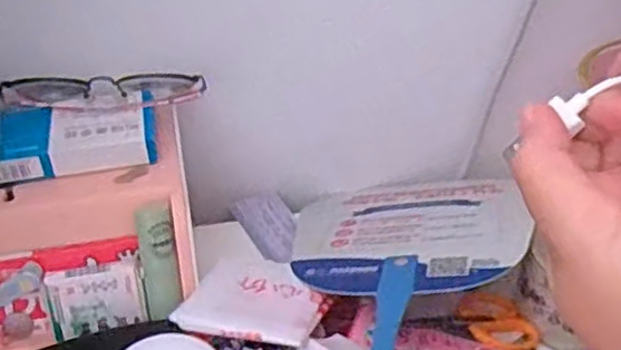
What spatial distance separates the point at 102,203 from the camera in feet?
1.497

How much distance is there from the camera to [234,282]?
439 mm

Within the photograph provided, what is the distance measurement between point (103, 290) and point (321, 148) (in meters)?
0.270

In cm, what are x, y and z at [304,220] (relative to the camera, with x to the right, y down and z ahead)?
(-0.4, 3.4, 56.3)

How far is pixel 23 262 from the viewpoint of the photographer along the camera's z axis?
0.441 meters

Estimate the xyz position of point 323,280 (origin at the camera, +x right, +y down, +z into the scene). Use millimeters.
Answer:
(8, 65, 459)

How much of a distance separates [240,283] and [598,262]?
9.76 inches

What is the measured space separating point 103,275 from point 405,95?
1.072 feet

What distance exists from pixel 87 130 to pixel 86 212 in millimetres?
53

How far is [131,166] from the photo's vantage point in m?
0.469

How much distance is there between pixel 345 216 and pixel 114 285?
0.184 meters

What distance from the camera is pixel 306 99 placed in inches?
26.00

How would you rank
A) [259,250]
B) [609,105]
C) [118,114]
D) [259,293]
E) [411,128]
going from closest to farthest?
[609,105] → [259,293] → [118,114] → [259,250] → [411,128]

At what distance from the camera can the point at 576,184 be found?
25.0 centimetres

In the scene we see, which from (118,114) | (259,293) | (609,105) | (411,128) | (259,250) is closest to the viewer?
(609,105)

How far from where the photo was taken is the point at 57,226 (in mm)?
450

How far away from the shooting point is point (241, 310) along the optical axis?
0.408 metres

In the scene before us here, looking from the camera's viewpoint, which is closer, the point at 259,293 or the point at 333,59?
the point at 259,293

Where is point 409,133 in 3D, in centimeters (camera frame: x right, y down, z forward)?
(8.5, -3.6, 65.5)

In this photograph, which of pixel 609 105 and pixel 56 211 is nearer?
pixel 609 105

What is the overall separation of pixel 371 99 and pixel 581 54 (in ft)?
0.586

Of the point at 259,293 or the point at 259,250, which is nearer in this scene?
the point at 259,293

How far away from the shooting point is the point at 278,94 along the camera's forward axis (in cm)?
65.6
